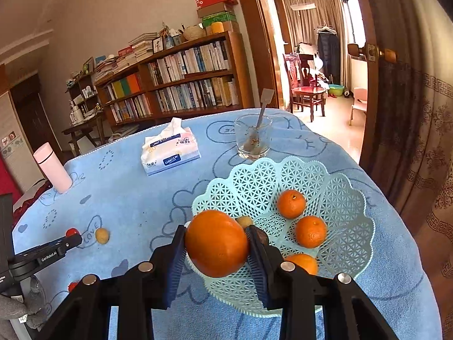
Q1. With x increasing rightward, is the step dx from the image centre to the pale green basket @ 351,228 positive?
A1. Yes.

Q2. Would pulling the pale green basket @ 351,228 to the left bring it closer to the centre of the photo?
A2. Yes.

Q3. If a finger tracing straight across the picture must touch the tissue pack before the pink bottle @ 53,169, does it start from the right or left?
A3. Right.

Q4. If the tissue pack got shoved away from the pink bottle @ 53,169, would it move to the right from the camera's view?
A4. Yes.

